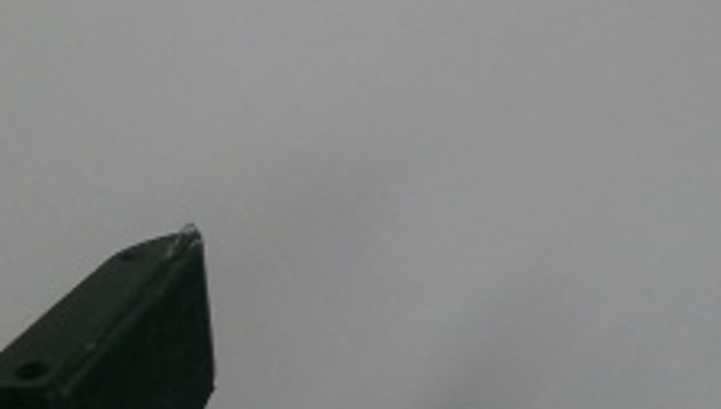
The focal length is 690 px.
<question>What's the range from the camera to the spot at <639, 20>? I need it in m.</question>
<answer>0.265 metres</answer>
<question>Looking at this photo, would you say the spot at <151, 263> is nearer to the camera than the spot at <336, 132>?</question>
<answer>Yes</answer>
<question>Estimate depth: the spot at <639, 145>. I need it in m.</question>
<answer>0.219 metres</answer>
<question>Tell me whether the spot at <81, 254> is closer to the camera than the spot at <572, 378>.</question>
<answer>No</answer>
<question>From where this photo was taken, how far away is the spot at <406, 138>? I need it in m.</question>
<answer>0.226 metres</answer>
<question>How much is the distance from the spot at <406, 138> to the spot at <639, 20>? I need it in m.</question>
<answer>0.114 metres</answer>
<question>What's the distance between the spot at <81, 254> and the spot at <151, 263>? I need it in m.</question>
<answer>0.122 metres</answer>
